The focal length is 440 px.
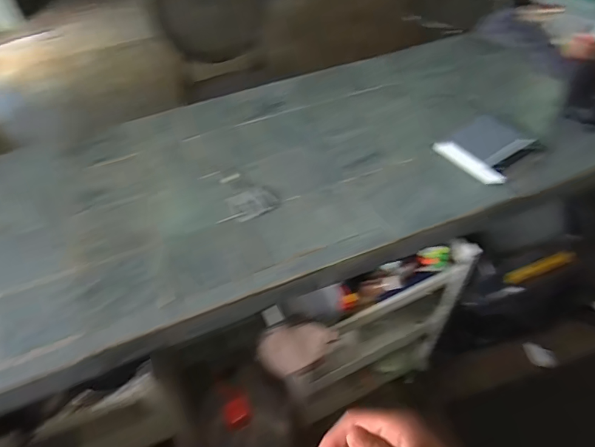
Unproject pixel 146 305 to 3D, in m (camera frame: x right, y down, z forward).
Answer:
(-0.293, 0.158, 0.844)

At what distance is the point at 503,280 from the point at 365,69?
659 millimetres

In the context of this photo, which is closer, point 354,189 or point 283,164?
point 354,189

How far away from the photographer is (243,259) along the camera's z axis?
2.863 feet

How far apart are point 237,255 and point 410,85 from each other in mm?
620

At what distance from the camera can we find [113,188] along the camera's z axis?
91.5 centimetres

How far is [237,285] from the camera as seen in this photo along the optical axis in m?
0.844

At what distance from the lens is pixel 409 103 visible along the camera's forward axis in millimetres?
1115

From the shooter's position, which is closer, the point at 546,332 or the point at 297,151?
the point at 297,151

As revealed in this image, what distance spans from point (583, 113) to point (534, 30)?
1.280 ft

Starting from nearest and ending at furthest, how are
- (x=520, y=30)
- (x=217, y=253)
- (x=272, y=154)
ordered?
(x=217, y=253) < (x=272, y=154) < (x=520, y=30)

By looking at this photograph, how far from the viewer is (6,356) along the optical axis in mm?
732

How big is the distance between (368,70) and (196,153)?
506 mm

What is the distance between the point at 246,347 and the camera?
1.427m

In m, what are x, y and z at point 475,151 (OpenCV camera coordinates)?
(0.403, -0.163, 0.990)

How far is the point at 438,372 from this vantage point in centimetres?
160.4

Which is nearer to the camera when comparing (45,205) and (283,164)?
(45,205)

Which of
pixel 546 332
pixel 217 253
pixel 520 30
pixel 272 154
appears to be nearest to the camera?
pixel 217 253

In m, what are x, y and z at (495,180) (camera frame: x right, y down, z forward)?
(0.416, -0.091, 0.915)

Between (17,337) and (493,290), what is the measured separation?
108.0 cm

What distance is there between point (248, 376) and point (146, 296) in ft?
2.221

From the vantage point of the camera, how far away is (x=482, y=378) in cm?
158.2

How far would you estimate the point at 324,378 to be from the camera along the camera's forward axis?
3.745ft
